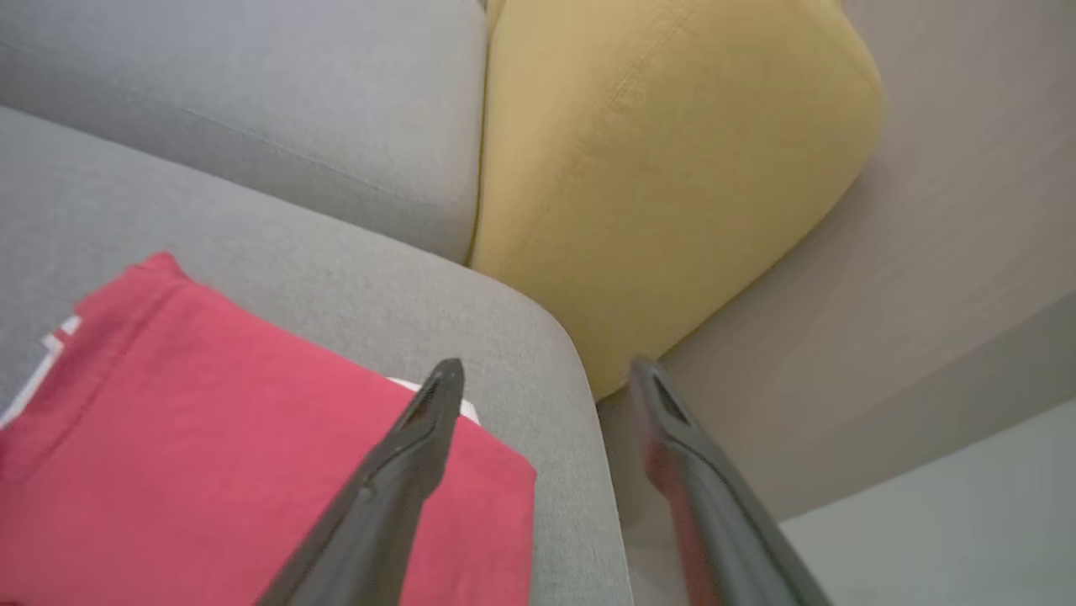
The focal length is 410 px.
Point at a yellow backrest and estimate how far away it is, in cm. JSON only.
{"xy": [656, 169], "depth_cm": 37.2}
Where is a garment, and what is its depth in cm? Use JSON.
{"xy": [209, 445], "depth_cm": 13.2}
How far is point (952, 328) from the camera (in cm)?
34.2
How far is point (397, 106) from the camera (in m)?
0.494
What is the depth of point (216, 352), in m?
0.147
